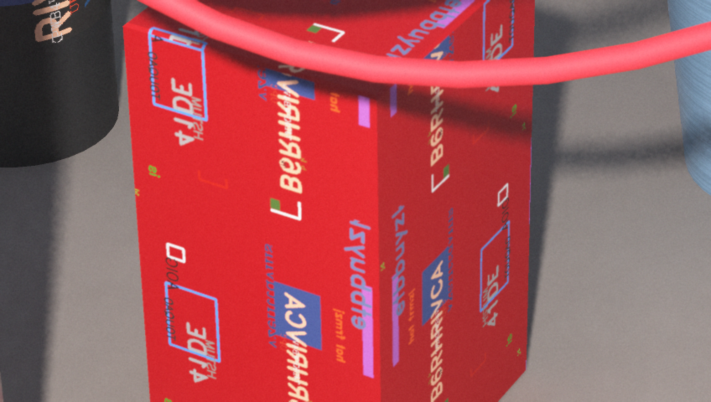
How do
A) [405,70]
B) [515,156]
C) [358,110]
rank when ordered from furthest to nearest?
[515,156]
[358,110]
[405,70]

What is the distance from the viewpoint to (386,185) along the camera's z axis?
617mm

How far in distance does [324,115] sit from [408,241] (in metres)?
0.043

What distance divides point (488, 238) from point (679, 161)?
0.148 metres

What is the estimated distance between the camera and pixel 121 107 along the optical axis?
2.757ft

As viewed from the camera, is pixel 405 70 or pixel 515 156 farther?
pixel 515 156

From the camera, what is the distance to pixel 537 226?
782 millimetres

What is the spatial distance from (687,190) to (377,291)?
0.629 ft

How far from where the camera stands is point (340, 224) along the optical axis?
62.6cm

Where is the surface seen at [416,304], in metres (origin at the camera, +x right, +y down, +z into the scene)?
(0.014, 0.025, 0.650)

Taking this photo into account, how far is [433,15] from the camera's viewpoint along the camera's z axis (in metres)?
0.631

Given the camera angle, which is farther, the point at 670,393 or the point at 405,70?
the point at 670,393

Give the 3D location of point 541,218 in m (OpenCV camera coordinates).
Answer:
(0.053, 0.005, 0.786)

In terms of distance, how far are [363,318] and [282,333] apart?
0.085 feet

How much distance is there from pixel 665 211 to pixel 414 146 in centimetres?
18.0

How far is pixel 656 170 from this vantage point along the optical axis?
80.6cm

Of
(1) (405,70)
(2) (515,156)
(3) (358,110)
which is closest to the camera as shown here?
(1) (405,70)

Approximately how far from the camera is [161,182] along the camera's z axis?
2.131 feet

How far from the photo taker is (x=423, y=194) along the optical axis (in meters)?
0.637

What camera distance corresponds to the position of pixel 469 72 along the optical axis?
52.8 cm

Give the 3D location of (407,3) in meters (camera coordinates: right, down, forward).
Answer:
(0.012, -0.046, 0.636)

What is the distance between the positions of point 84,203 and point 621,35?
18.9cm

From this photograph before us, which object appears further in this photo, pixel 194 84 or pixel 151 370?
pixel 151 370
